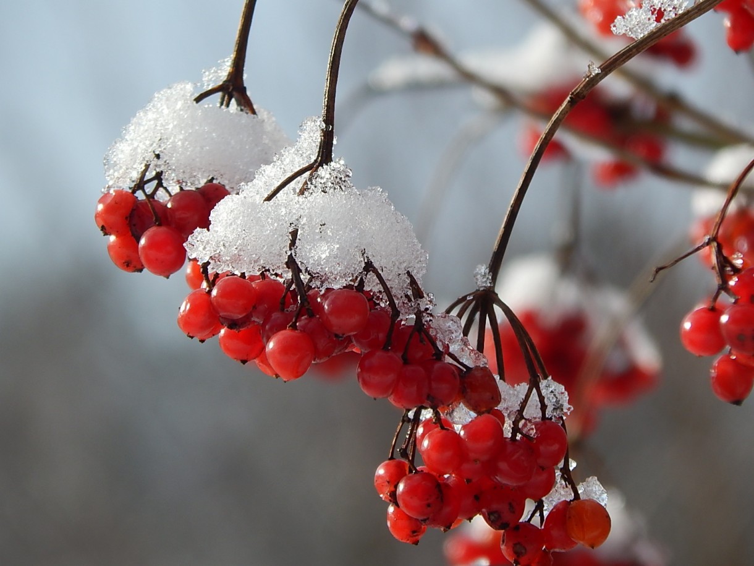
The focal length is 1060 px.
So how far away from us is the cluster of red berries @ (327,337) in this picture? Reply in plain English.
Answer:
From where the picture was taken, the cluster of red berries @ (327,337) is about 191 millimeters away.
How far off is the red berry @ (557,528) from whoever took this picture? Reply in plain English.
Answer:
The camera sees the red berry @ (557,528) at a depth of 198 millimeters.
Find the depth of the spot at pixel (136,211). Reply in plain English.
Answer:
The distance between the lens and the spot at pixel (136,211) is 212 millimeters.
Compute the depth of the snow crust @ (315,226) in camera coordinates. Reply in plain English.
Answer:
The snow crust @ (315,226) has a depth from the camera of 191 millimeters.
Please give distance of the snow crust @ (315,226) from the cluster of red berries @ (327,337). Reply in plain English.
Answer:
The cluster of red berries @ (327,337) lies at a distance from the snow crust @ (315,226) of about 20 millimeters.
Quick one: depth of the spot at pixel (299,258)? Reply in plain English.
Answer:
The distance between the lens and the spot at pixel (299,258) is 190 millimeters.
